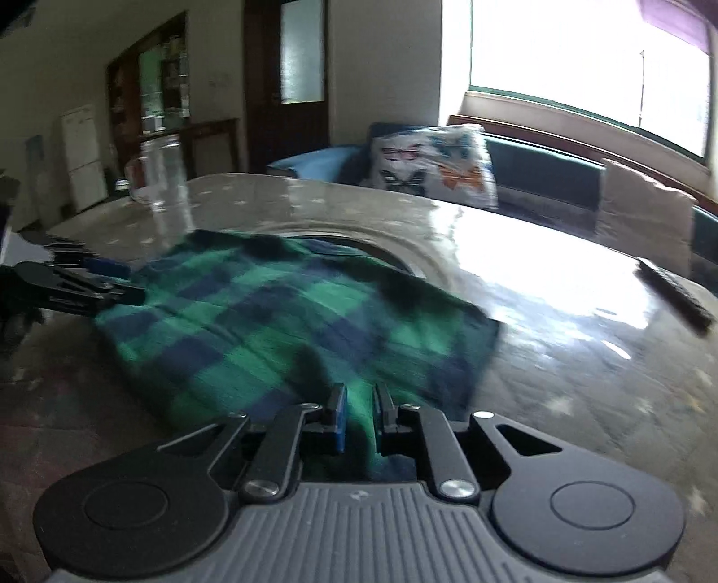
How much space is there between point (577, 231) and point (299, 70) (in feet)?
8.084

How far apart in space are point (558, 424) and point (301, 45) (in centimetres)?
305.7

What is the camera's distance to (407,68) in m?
1.642

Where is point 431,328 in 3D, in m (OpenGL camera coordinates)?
(0.052, -0.012, -0.236)

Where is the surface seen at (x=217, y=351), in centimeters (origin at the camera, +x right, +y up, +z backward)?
(-9.5, -2.7, -20.9)

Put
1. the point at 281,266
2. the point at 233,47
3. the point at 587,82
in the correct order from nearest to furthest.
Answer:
the point at 281,266 < the point at 587,82 < the point at 233,47

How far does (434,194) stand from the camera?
4.871 ft

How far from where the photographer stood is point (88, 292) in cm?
20.3

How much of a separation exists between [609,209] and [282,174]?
165.5cm

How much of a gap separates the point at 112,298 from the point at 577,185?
1.923 m

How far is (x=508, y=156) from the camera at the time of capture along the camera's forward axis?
153.0 centimetres

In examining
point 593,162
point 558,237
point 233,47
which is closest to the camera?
point 558,237

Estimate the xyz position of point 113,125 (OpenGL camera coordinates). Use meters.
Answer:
(-3.780, 2.860, -3.491)

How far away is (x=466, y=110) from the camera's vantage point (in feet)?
6.932

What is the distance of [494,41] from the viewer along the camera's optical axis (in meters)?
1.789

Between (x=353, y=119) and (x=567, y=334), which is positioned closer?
(x=567, y=334)

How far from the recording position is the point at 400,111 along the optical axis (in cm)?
182.8

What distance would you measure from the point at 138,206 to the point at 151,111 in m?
4.731

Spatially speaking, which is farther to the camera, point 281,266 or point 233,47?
point 233,47

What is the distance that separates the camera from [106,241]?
0.432 meters

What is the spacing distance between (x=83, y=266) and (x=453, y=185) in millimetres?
1526

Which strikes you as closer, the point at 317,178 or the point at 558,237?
the point at 558,237

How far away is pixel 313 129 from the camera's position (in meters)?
2.331
